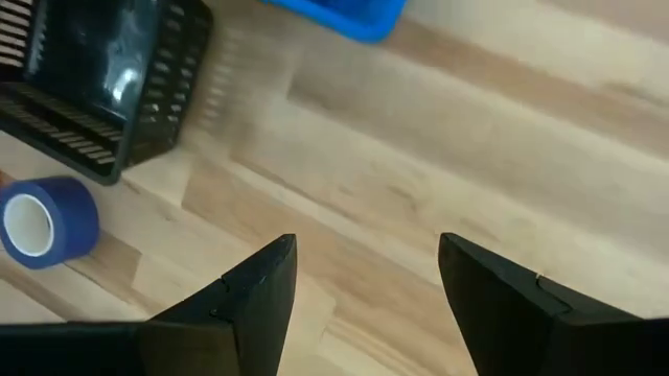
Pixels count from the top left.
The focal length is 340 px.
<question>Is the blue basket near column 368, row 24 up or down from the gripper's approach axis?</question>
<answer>Up.</answer>
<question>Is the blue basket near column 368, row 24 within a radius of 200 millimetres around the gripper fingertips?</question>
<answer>Yes.</answer>
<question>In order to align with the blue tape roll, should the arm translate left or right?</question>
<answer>Left.</answer>
